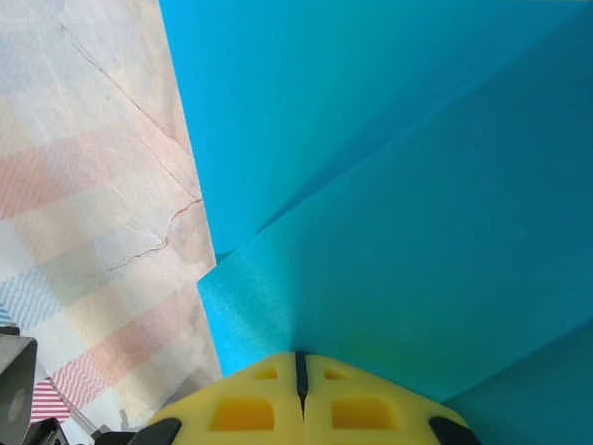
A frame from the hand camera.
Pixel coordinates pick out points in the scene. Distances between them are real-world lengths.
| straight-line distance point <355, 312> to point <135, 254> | 88 millimetres |
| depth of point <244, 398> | 71 millimetres |
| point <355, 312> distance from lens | 74 millimetres |
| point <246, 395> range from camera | 71 millimetres |
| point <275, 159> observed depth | 69 millimetres |
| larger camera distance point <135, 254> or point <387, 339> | point <135, 254> |
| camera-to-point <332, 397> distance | 70 millimetres |
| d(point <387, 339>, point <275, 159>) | 39 millimetres |
